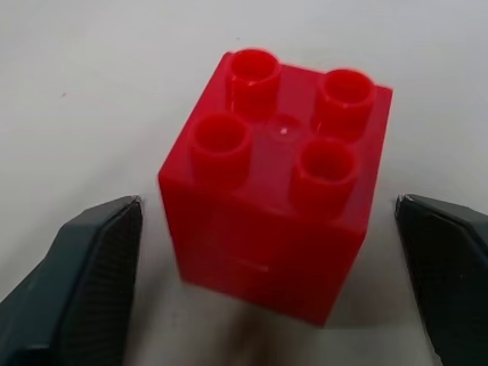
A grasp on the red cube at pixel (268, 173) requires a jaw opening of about 3.3 centimeters.
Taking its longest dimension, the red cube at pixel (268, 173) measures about 4.9 centimeters.
